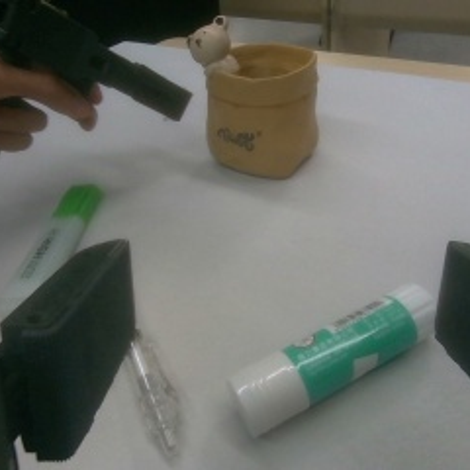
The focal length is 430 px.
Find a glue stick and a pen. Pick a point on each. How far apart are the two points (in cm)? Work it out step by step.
Glue stick: pixel (279, 386), depth ≈ 16.5 cm
Pen: pixel (155, 392), depth ≈ 18.7 cm
Gap across the image ≈ 5.4 cm
Depth gap = 18.7 - 16.5 = 2.2 cm
Total distance = √(gap across the image² + depth gap²) = √(5.4² + 2.2²) = 5.8 cm
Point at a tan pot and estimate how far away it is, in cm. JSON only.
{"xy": [263, 128], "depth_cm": 28.9}
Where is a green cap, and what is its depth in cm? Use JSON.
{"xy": [83, 196], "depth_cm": 30.5}
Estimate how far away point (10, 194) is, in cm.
34.3
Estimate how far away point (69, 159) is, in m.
0.38
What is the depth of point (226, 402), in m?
0.19
